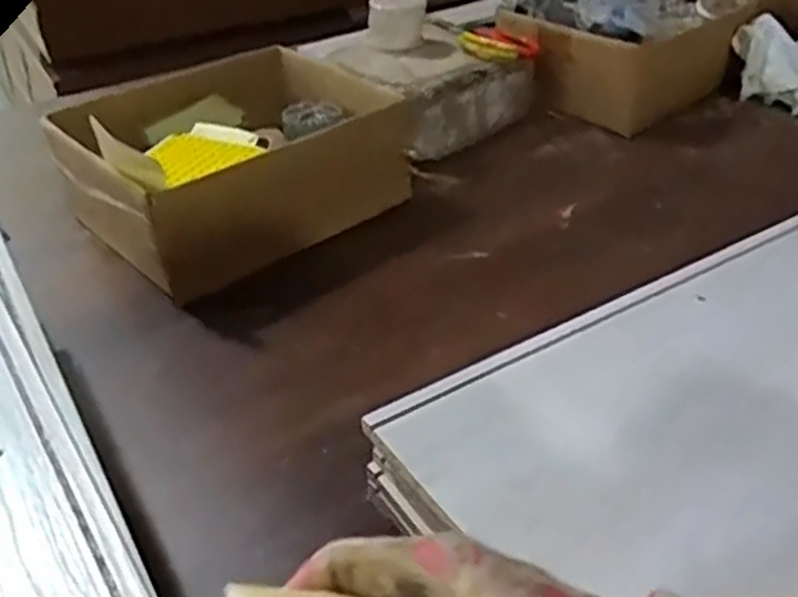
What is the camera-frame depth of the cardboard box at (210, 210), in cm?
94.3
